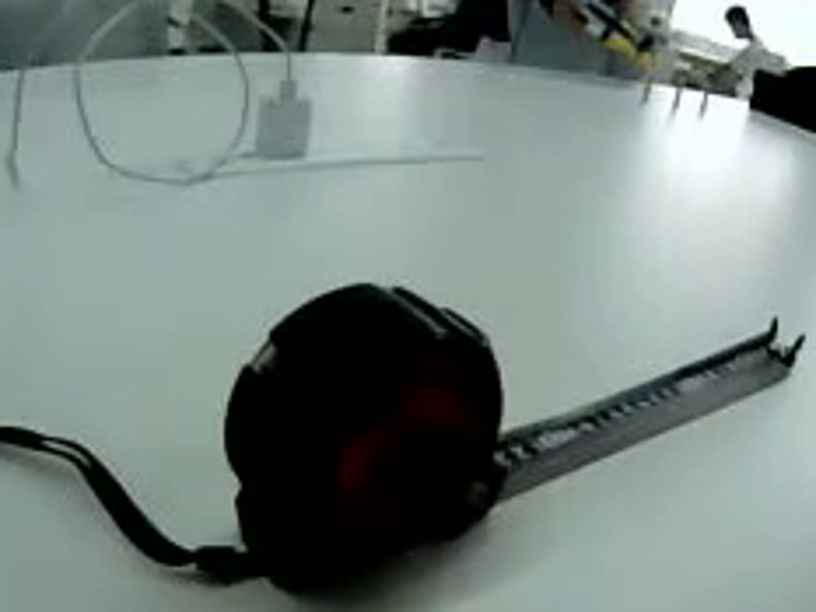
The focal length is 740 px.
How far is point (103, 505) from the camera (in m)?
0.233
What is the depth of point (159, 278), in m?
0.398
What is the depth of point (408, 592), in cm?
23.9
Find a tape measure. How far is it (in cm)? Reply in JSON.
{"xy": [365, 442], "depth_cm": 19.5}
